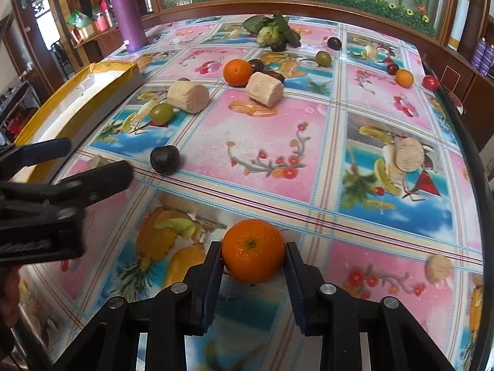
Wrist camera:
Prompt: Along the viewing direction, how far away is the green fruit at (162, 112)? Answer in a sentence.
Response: The depth is 203 mm.

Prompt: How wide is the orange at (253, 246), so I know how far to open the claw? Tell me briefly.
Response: Probably around 32 mm.

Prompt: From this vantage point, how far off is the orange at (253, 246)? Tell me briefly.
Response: Looks like 100 mm.

